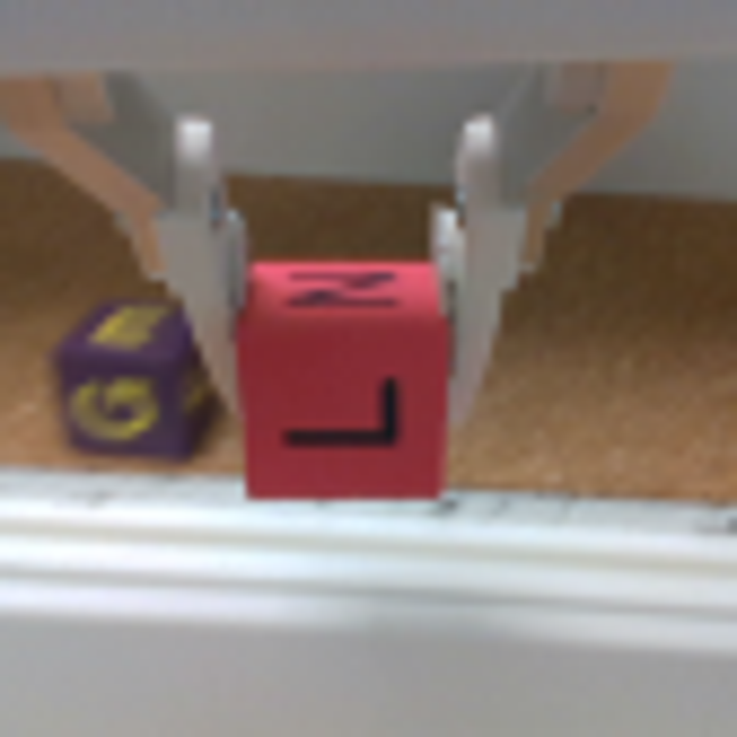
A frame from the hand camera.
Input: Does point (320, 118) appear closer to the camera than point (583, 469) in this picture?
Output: no
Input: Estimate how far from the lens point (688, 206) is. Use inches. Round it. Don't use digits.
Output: nineteen inches
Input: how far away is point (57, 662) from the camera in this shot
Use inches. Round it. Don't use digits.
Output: nine inches
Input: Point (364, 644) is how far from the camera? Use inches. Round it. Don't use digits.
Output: nine inches
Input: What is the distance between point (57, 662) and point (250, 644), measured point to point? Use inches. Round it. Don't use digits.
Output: two inches
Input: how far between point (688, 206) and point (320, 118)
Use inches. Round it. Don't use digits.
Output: eight inches
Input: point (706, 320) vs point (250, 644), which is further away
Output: point (706, 320)
